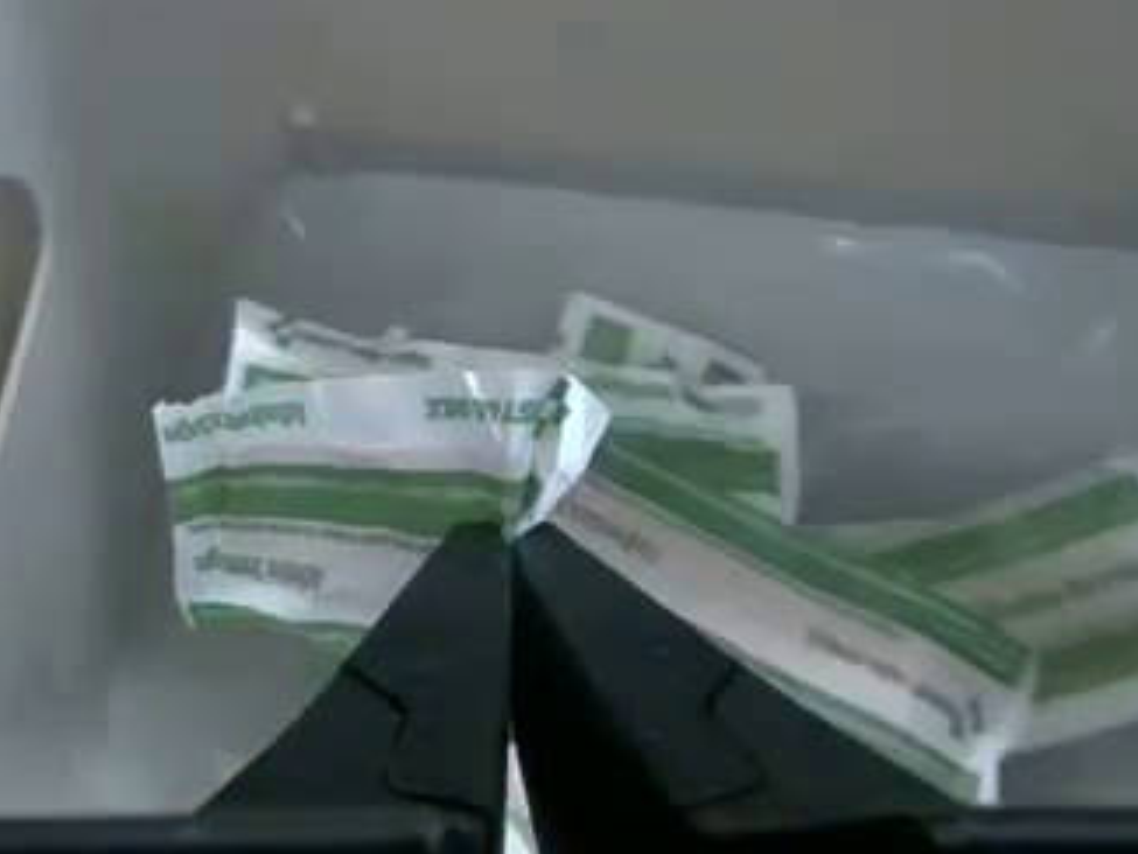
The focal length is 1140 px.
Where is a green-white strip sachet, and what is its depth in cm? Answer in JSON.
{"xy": [1076, 561], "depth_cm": 16.2}
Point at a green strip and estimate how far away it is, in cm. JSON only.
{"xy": [985, 547], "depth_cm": 16.7}
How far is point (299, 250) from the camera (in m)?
0.202
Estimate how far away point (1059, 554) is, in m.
0.163
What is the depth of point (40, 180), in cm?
15.3
